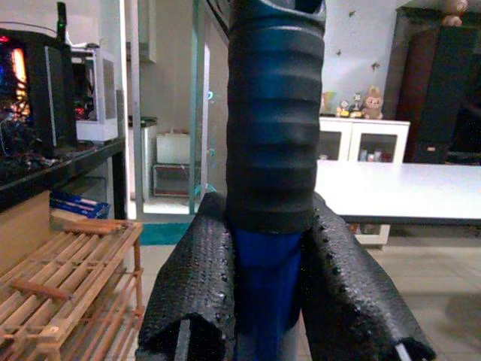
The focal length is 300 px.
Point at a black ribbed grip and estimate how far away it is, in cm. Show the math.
Position in the image: (276, 44)
Opposite edges: (229, 115), (318, 117)
Apparent span = sqrt((318 - 229)^2 + (117 - 115)^2) = 89 px
Real span: about 2.0 cm
Distance from the camera = focal length * real span / apparent span = 300 * 2.0 / 89 = 6.7 cm
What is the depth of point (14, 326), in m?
0.64
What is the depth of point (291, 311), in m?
0.08
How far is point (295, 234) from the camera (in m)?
0.07
